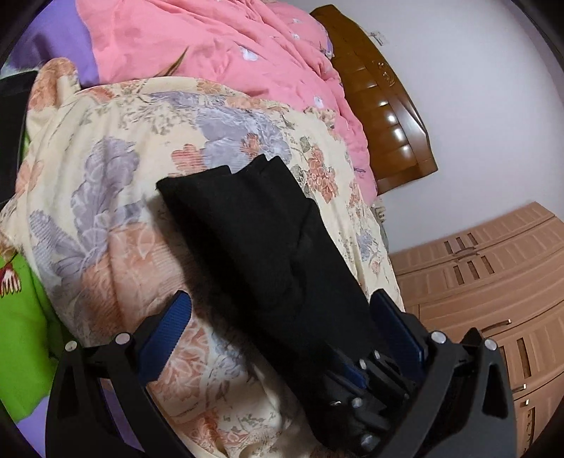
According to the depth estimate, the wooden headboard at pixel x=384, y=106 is 1.3 metres from the camera.
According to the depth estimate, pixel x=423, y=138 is 1.3 metres from the camera.
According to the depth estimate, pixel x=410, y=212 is 1.6 metres from the camera.
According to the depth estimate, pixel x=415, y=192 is 1.5 metres from the camera.
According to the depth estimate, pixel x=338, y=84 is 1.1 metres from the camera.
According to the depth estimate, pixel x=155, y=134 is 0.1 metres from the camera.
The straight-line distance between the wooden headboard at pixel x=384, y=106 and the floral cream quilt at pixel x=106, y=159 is 1.7 metres.
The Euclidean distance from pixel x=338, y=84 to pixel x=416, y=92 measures 0.7 metres.
